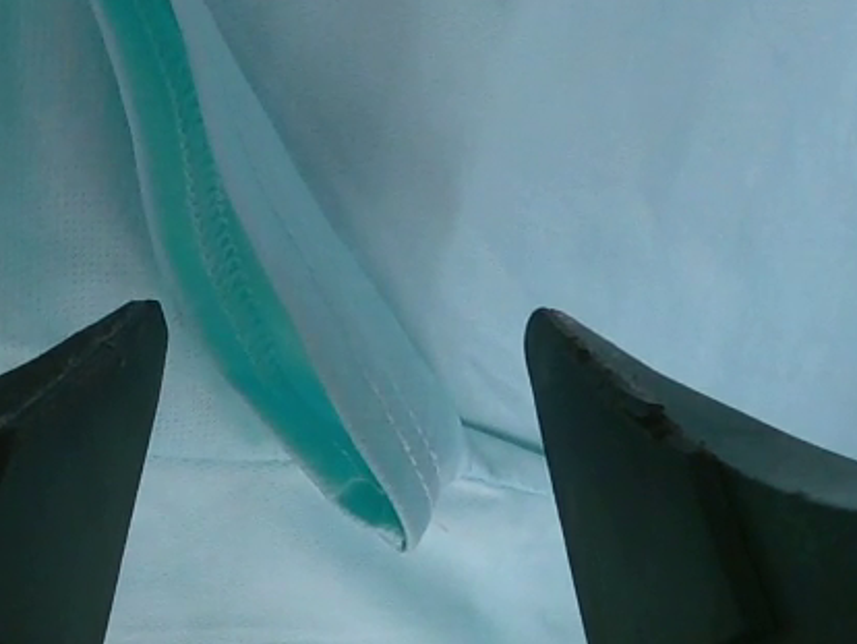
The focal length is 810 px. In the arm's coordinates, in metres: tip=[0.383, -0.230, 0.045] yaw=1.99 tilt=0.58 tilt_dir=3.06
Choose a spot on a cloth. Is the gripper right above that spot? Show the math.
Cloth: at (607, 21)
Where the gripper would land: (331, 309)
Gap right in the image: about 0.068 m
Gap up in the image: about 0.050 m
Image right, in the arm's axes = (cos(yaw), sin(yaw)) = (cos(1.99), sin(1.99)) = (-0.407, 0.913)
Image up, in the arm's axes = (-sin(yaw), cos(yaw)) = (-0.913, -0.407)
Move = gap right * image right + gap up * image up = 0.068 * (-0.407, 0.913) + 0.050 * (-0.913, -0.407) = (-0.073, 0.042) m
New position = tip + move = (0.383, -0.230) + (-0.073, 0.042) = (0.310, -0.188) m
Length of the move = sqrt((-0.073)^2 + 0.042^2) = 0.084 m
Lined up (within 0.02 m)? 0.084 >= 0.02, so no
